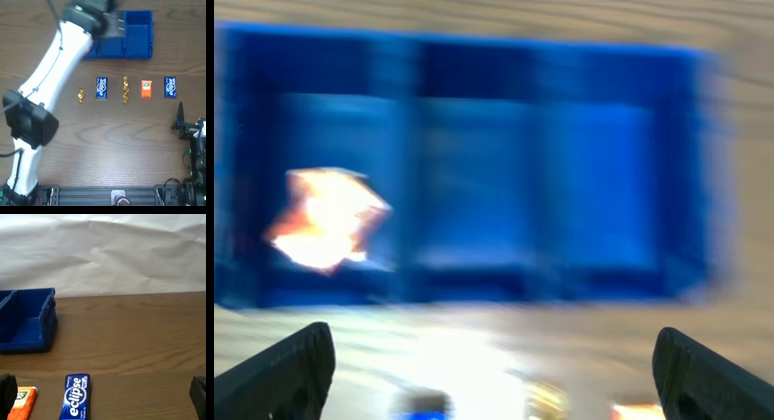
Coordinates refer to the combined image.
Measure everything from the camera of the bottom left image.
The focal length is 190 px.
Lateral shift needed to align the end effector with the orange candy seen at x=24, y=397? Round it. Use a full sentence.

The lateral move that lines the hand up with the orange candy seen at x=24, y=397 is 12 centimeters left.

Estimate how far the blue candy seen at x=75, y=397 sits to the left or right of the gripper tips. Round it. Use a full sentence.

The left-right offset of the blue candy seen at x=75, y=397 with respect to the end effector is 4 centimeters left.

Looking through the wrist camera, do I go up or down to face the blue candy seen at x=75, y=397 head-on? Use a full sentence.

To aim directly at the blue candy seen at x=75, y=397, the end effector must shift, in its own camera frame, down.

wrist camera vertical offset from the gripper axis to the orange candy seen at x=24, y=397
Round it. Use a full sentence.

Seen from the wrist camera, the orange candy seen at x=24, y=397 sits off the gripper axis vertically, at 15 centimeters down.

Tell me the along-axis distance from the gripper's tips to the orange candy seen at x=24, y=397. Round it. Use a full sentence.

The forward offset of the orange candy seen at x=24, y=397 from the gripper's fingertips along the gripper's pointing direction is 11 centimeters.

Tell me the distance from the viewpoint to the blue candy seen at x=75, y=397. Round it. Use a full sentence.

The blue candy seen at x=75, y=397 has a depth from the camera of 26 centimeters.

